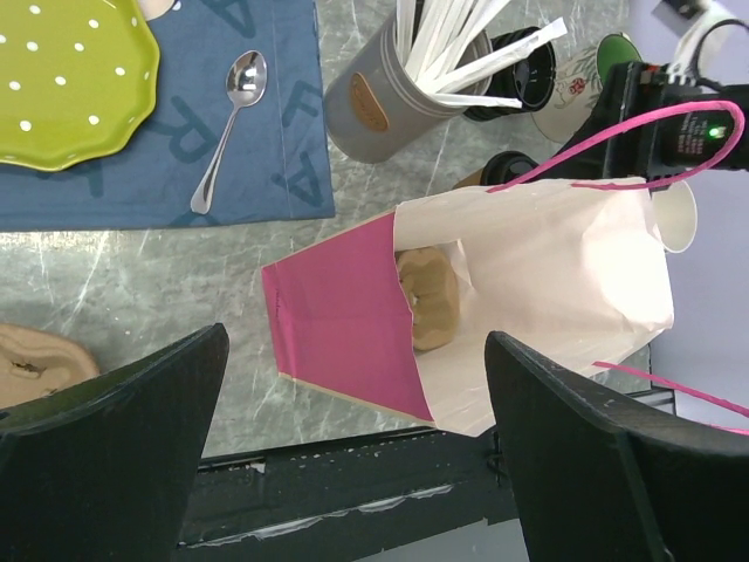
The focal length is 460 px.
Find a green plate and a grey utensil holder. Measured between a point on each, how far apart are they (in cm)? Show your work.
Green plate: pixel (78, 59), depth ≈ 38.6 cm
Grey utensil holder: pixel (378, 111), depth ≈ 41.7 cm
Gap across the image ≈ 25.8 cm
Depth gap = 41.7 - 38.6 = 3.1 cm
Distance = √(gap across the image² + depth gap²) = √(25.8² + 3.1²) = 26.0 cm
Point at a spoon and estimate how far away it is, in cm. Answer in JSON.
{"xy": [248, 75], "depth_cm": 45.1}
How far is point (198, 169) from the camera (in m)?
0.432
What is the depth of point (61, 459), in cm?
7.1
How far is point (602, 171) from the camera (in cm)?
37.7
